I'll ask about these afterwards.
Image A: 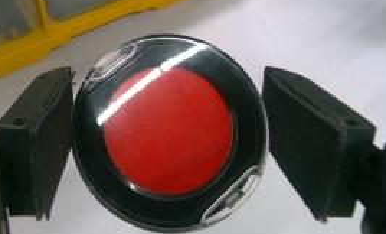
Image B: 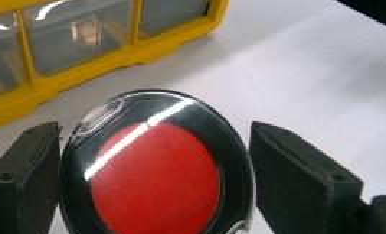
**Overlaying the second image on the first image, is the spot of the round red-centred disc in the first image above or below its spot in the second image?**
above

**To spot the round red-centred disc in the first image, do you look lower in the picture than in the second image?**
no

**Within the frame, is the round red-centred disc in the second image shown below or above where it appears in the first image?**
below

